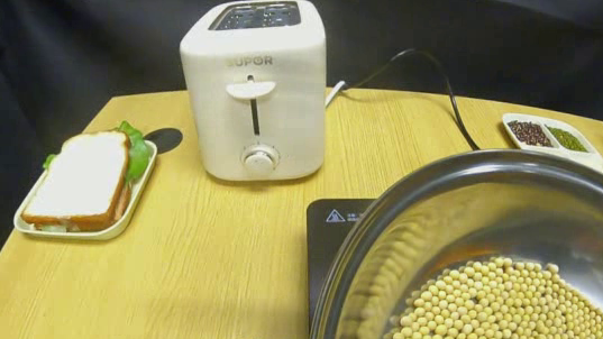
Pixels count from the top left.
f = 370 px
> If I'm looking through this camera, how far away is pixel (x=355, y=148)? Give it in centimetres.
39.3
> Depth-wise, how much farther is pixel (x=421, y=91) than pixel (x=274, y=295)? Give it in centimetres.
35.3
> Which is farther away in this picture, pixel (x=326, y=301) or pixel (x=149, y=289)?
pixel (x=149, y=289)
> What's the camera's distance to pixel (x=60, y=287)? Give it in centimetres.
22.8
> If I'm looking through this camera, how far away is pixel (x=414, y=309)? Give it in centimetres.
17.8
